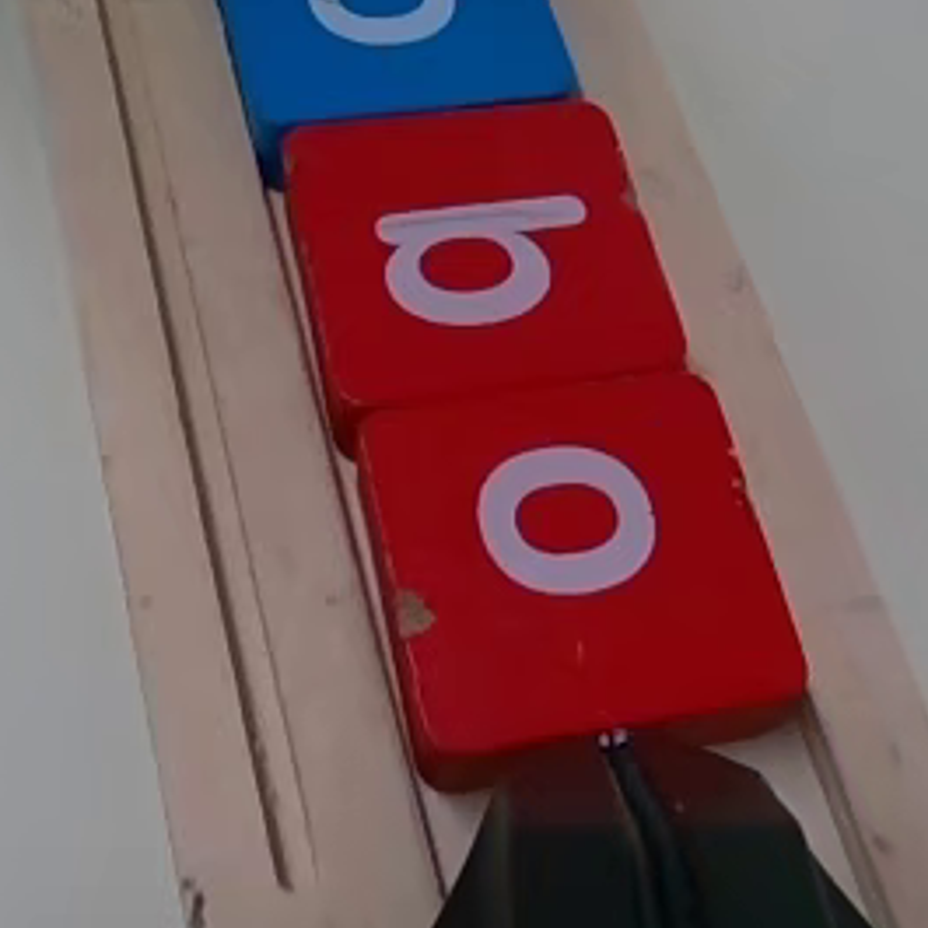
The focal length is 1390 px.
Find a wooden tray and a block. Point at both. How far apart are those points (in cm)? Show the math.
Wooden tray: pixel (320, 852), depth ≈ 10.1 cm
Block: pixel (576, 572), depth ≈ 10.3 cm
Difference across the image ≈ 2.8 cm
Depth difference = 10.3 − 10.1 = 0.2 cm
Straight-line distance = √(difference across the image² + depth difference²) = √(2.8² + 0.2²) = 2.8 cm
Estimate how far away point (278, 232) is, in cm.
12.3
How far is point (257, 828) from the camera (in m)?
0.101
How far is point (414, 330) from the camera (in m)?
0.113
